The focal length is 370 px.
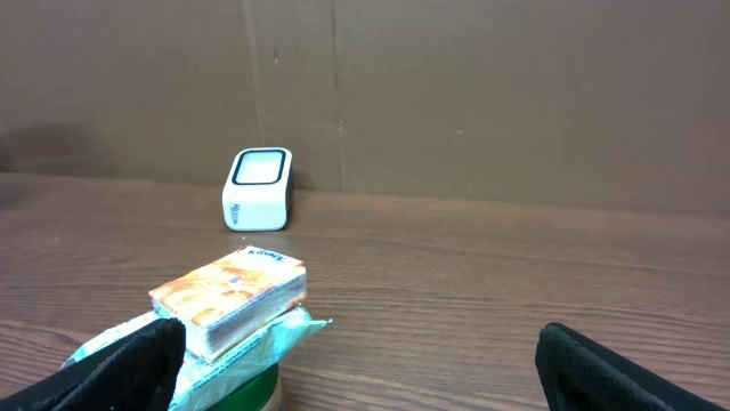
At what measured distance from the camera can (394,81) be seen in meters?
0.56

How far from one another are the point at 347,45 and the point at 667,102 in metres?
0.45

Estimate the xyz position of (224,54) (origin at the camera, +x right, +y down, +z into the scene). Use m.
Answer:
(-0.227, -0.246, 0.606)

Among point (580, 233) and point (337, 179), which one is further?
point (337, 179)

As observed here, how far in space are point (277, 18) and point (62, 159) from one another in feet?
1.92

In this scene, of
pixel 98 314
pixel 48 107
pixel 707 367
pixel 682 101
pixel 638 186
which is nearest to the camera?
pixel 707 367

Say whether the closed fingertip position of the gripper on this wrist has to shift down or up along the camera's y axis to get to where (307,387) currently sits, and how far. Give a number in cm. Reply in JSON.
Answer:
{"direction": "down", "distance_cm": 11.2}

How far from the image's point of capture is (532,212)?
56.6 cm

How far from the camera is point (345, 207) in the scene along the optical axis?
23.60 inches

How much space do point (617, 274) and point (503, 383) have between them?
22.8cm

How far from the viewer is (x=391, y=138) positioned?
23.66 inches

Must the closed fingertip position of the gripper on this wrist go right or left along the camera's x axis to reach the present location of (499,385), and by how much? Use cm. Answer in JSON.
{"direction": "right", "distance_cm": 11.0}

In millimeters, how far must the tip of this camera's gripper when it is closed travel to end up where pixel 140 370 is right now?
50

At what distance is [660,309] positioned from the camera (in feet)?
1.20

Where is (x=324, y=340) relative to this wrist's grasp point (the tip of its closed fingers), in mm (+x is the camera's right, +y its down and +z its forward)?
(-34, 91, 246)

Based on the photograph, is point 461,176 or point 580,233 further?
point 461,176

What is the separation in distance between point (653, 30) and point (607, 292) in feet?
1.12

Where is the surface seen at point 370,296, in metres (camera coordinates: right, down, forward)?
(0.009, 0.099, 0.397)

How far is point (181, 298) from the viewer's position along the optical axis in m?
0.20

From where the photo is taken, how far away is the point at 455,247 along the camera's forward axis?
1.582 ft

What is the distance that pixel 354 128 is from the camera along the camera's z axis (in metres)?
0.61

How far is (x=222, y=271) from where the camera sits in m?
0.22

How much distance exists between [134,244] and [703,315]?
664 millimetres

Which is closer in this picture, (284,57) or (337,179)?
(284,57)

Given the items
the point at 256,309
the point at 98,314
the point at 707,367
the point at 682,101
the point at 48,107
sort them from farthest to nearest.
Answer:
the point at 48,107
the point at 682,101
the point at 98,314
the point at 707,367
the point at 256,309

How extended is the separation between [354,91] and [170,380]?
541 millimetres

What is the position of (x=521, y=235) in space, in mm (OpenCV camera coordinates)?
(218, 43, 502)
